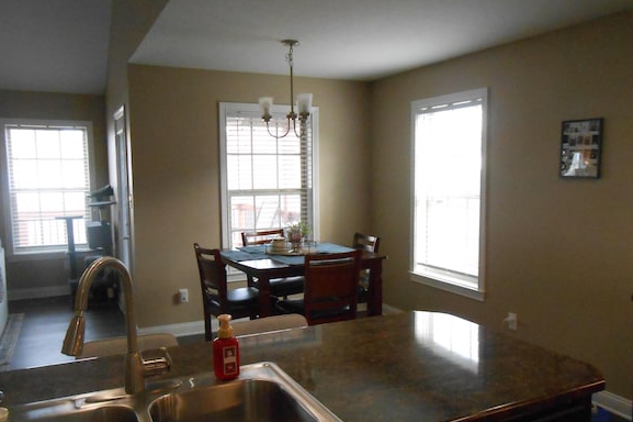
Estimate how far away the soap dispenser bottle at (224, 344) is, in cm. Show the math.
Edge pixels: (224, 314), (227, 381)
Actual size ≈ 18.4 cm
Apparent size = √((227 - 224)² + (381 - 314)²) = 67 px
Focal length ≈ 550 px
Depth = focal length × actual size / apparent size = 550 × 18.4 / 67 = 151.0 cm
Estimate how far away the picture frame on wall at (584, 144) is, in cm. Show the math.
Edge pixels: (581, 119), (581, 178)
Actual size ≈ 36.6 cm
Apparent size = 178 - 119 = 59 px
Depth = focal length × actual size / apparent size = 550 × 36.6 / 59 = 341.2 cm
